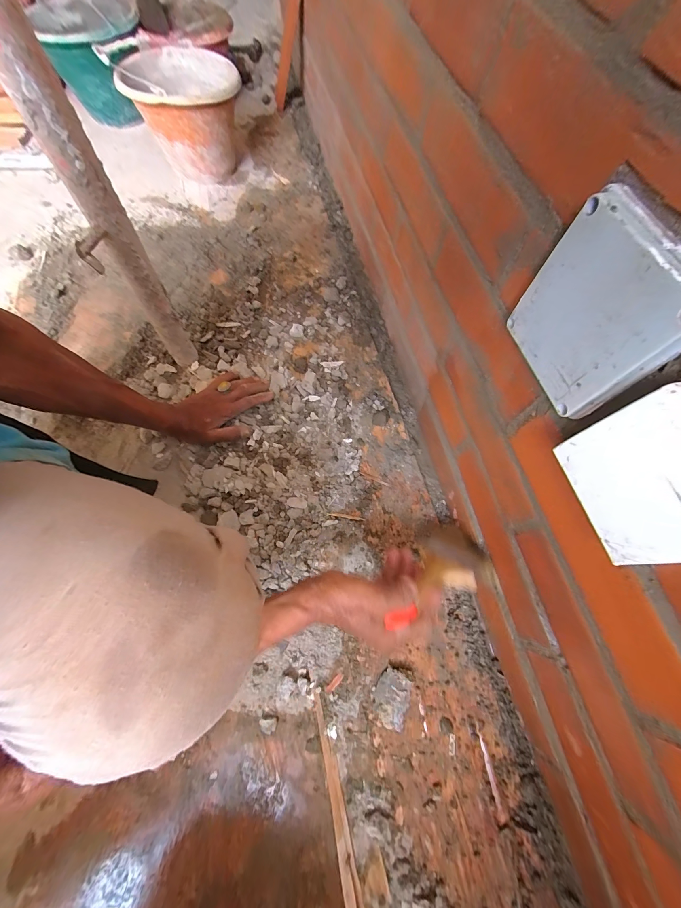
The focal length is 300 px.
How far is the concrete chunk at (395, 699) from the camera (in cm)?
39.8
